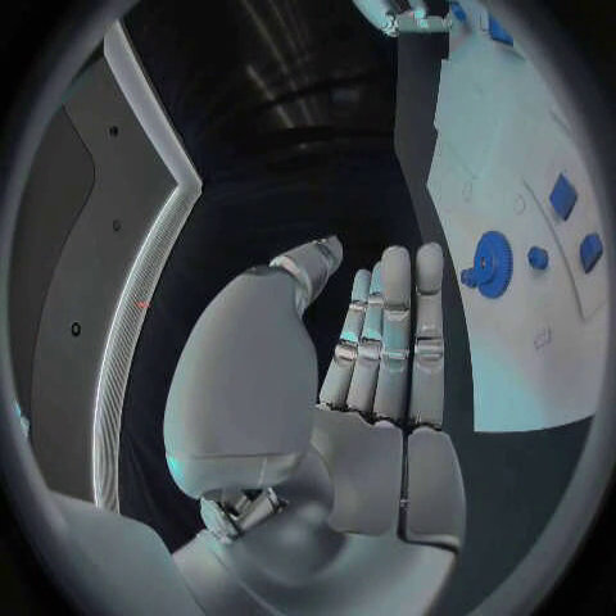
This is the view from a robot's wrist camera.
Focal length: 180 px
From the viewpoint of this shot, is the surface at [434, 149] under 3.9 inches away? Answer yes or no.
no
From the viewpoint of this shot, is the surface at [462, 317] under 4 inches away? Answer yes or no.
no
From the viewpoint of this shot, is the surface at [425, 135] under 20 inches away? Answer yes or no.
yes
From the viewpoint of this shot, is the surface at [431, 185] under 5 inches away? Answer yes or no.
no
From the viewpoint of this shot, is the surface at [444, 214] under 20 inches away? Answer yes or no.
yes
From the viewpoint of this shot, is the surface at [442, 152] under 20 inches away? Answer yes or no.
yes
